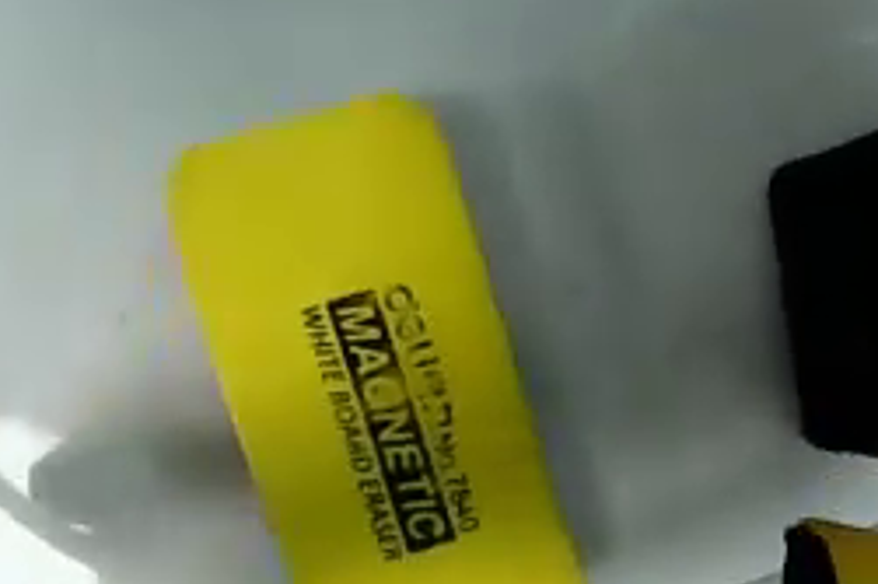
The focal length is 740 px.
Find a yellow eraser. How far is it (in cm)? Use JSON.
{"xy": [362, 354], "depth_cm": 12.1}
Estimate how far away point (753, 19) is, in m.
0.167
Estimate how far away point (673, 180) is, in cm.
15.8
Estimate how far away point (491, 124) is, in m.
0.157
